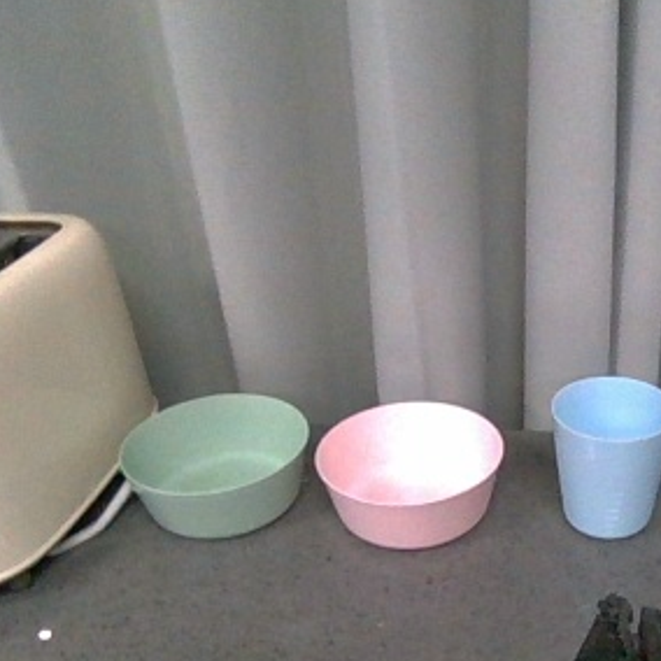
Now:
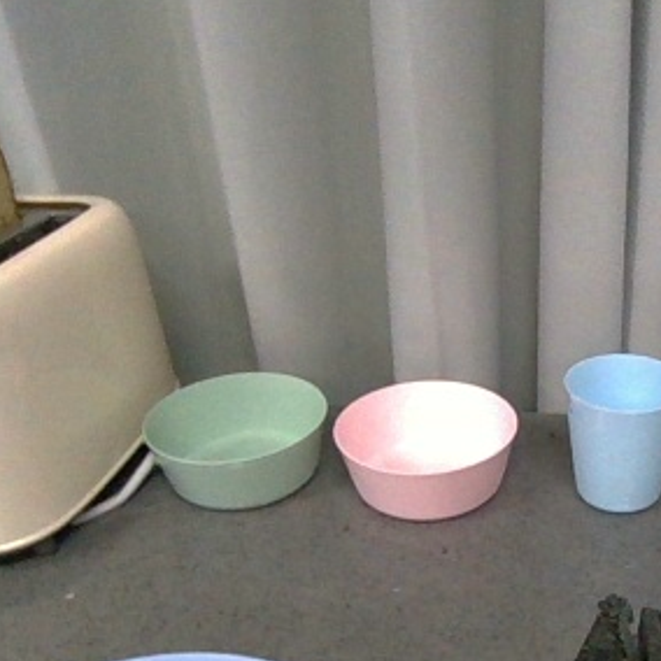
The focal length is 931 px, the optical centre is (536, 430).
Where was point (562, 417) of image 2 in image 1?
[549, 438]
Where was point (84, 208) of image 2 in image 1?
[56, 228]
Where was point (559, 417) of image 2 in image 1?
[546, 437]
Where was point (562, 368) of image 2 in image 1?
[549, 389]
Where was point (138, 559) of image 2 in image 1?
[116, 593]
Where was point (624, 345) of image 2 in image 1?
[613, 364]
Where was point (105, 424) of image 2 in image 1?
[80, 451]
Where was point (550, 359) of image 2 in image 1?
[537, 377]
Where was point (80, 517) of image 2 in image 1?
[55, 550]
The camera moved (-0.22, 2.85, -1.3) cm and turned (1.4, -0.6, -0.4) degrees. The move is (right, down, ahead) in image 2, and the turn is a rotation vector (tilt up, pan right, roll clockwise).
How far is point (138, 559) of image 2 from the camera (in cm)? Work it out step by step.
Match in image 1: (116, 593)
Lens distortion: small
Without the rotation = (116, 593) rotated by (-1.4, 0.6, 0.4) degrees = (125, 613)
Shift in y = 613 - 559 = 54 px
Pixels from centre = 613 - 430 = 183 px
Depth = (focal length · move down - pixels from centre · move ahead) / shift = (931 · 2.85 - 183 · (-1.3)) / 54 = (2653.35 - (-237.9)) / 54 = 2891.25 / 54 = 53.5 cm
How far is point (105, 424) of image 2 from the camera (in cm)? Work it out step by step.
Match in image 1: (80, 451)
Lens distortion: small
Without the rotation = (80, 451) rotated by (-1.4, 0.6, 0.4) degrees = (91, 470)
Shift in y = 470 - 424 = 46 px
Pixels from centre = 470 - 430 = 40 px
Depth = (focal length · move down - pixels from centre · move ahead) / shift = (931 · 2.85 - 40 · (-1.3)) / 46 = (2653.35 - (-52)) / 46 = 2705.35 / 46 = 58.8 cm
